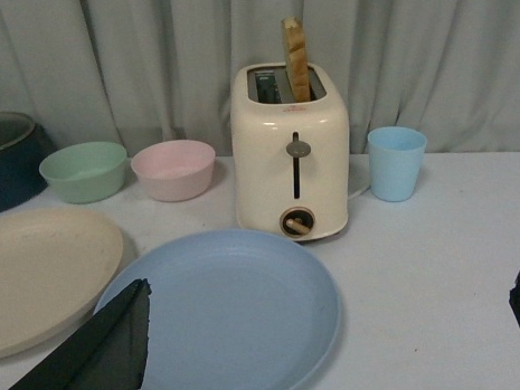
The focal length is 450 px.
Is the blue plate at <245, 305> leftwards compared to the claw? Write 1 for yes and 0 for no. 1
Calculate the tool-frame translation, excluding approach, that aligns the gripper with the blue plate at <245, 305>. left: 4.0 cm and down: 25.5 cm
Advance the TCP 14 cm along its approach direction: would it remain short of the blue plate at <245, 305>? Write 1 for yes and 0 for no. 1
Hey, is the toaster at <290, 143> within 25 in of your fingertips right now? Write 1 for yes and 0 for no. 1
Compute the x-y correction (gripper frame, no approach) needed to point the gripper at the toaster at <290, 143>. right: 0.4 cm and down: 12.0 cm
